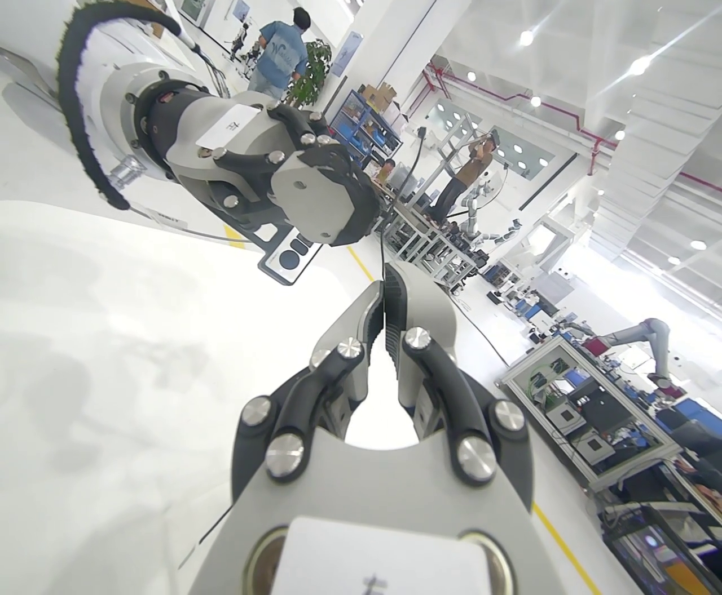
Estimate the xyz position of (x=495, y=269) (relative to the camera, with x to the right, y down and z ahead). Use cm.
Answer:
(282.5, -23.4, 627.9)

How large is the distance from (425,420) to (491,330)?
199.15 inches

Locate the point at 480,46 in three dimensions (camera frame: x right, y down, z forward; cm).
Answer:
(202.3, -479.0, 518.7)

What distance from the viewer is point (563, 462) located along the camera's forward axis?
2554 millimetres

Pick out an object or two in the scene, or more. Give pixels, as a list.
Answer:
- strap (383, 254)

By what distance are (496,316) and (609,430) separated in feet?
9.965

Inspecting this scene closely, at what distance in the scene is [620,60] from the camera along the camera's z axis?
3688 millimetres

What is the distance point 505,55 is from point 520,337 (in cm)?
565.0

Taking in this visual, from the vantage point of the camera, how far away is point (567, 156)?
5.722m

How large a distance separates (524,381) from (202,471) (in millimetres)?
3396

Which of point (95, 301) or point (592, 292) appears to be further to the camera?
point (592, 292)

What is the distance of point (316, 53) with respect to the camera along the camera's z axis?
4.519m

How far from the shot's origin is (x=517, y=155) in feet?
20.438

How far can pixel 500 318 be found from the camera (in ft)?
18.128

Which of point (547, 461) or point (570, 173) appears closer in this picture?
point (547, 461)

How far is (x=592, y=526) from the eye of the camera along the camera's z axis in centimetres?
202.8

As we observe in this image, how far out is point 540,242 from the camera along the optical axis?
602.1 centimetres

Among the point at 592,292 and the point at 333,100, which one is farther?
the point at 592,292
